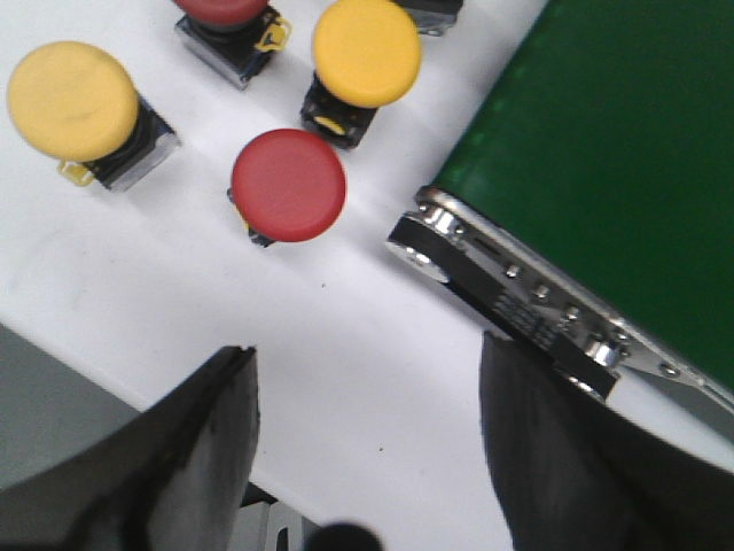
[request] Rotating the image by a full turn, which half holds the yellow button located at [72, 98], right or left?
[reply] left
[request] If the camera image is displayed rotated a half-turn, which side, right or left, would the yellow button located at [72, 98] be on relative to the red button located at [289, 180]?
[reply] right
